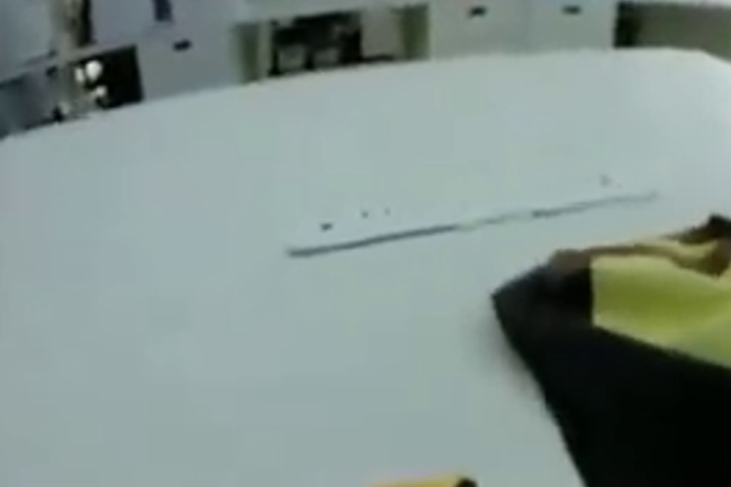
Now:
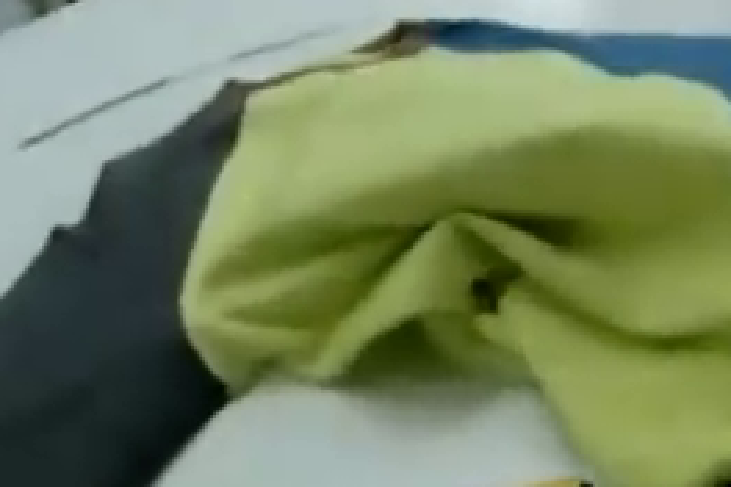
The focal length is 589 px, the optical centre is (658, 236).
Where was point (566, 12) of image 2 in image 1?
out of view
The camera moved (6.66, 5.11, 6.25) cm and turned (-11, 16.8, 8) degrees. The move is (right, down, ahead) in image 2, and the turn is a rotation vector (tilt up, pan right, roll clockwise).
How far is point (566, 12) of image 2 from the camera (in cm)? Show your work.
In image 1: out of view, so can't triangulate
Depth by eye: about 43.5 cm
